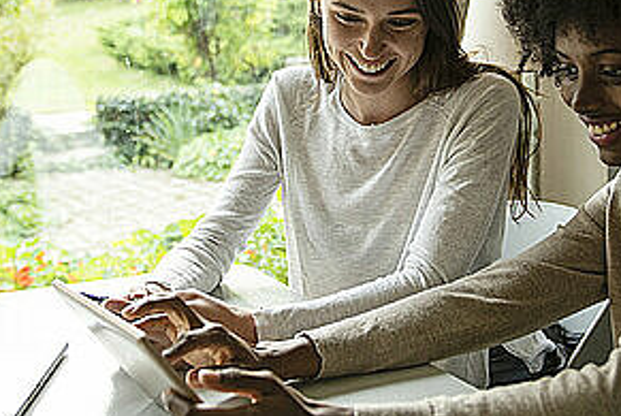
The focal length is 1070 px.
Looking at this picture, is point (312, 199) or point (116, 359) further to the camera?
point (312, 199)

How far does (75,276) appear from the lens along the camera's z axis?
323cm

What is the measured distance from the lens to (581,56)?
115 centimetres

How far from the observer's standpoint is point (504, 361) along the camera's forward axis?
2149 mm

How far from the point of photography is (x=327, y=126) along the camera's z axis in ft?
6.19

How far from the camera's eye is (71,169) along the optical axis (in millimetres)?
3160

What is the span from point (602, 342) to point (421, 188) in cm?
38

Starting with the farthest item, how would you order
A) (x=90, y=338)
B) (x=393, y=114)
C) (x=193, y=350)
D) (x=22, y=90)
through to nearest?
(x=22, y=90), (x=393, y=114), (x=90, y=338), (x=193, y=350)

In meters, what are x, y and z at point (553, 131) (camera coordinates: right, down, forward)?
(0.73, -0.23, 3.17)

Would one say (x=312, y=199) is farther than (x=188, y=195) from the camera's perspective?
No

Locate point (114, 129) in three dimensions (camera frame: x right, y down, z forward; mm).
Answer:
(-581, -235, 3191)

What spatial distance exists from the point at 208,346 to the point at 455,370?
1.91ft

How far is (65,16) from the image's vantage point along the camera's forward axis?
3.08 m

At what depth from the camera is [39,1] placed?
304 centimetres

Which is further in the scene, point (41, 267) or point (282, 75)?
point (41, 267)

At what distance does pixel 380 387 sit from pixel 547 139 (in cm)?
208

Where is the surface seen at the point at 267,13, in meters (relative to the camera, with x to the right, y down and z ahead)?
(-0.13, -0.60, 3.31)

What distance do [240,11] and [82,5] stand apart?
480mm

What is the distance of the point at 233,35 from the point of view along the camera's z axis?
3.28 m

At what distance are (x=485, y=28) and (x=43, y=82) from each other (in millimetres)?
1299

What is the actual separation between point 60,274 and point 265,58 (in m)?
0.89

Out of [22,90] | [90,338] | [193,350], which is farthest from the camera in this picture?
[22,90]

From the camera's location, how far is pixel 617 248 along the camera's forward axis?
1309mm
